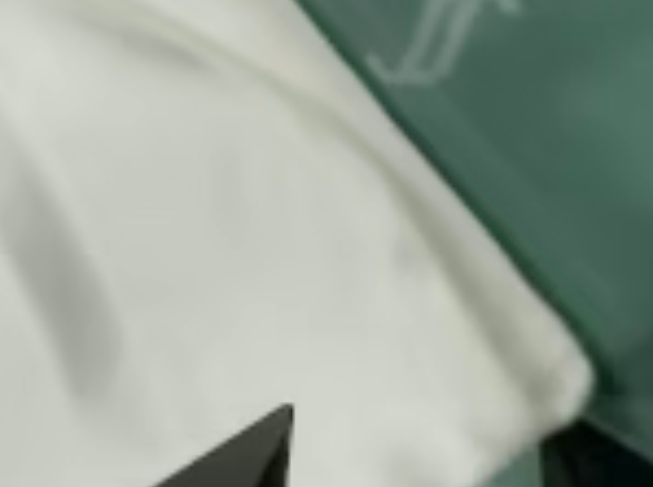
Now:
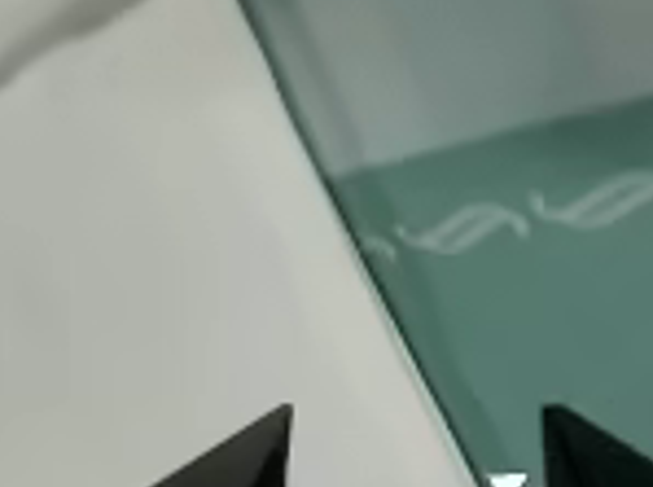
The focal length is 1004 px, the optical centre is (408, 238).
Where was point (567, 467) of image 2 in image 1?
on the gripper
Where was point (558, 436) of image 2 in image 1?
on the gripper
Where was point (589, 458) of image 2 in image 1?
on the gripper
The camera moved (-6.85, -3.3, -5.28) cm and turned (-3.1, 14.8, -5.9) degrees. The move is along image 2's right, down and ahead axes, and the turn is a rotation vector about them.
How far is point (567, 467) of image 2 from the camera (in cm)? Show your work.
Same point in image 1: it moves with the camera, so can't triangulate
Depth by eye ≈ 17.5 cm
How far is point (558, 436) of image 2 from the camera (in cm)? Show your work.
Same point in image 1: it moves with the camera, so can't triangulate
Depth by eye ≈ 18.0 cm
